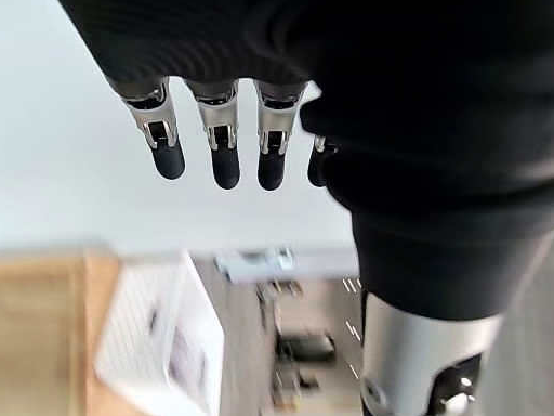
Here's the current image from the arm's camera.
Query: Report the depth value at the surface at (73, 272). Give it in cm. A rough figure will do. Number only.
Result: 46
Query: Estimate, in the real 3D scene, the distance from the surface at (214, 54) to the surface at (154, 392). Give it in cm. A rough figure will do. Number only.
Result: 52
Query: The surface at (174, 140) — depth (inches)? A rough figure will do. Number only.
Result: 6
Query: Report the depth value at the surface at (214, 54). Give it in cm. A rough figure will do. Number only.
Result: 8
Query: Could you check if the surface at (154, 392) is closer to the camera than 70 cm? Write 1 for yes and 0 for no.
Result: 1
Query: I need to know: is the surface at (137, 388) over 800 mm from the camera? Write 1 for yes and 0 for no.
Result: 0
